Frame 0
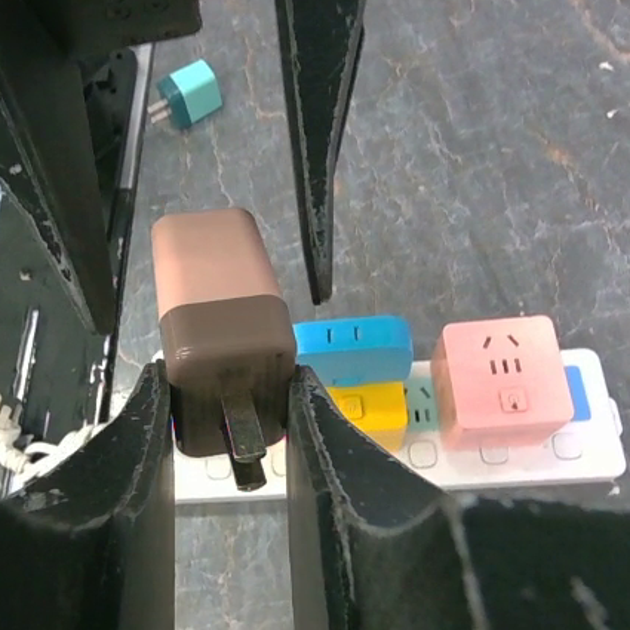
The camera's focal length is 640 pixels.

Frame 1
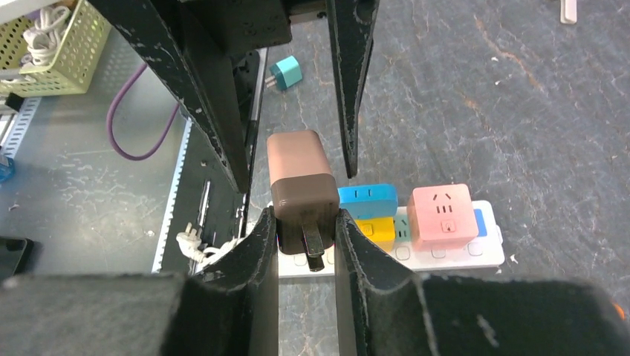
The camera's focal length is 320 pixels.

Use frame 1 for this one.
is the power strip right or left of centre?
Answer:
right
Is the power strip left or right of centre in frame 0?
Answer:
right
